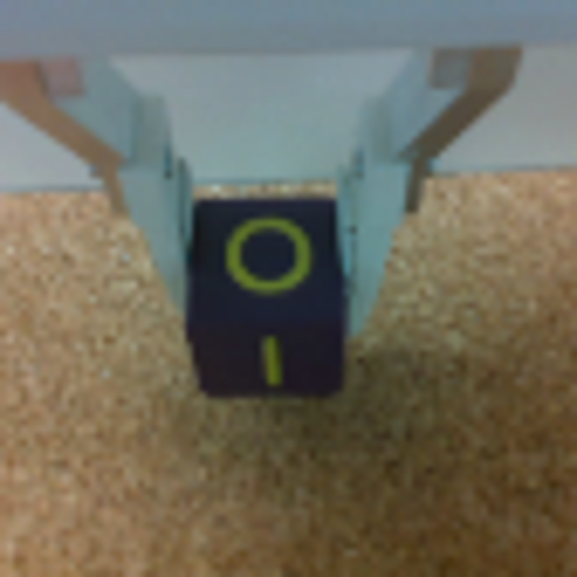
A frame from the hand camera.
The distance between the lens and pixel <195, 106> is 29.5 cm.
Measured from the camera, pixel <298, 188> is 26.8 cm away.
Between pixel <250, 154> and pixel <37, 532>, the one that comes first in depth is pixel <37, 532>.
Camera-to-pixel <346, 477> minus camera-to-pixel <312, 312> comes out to 3.2 cm.
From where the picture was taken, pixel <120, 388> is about 22.1 cm away.
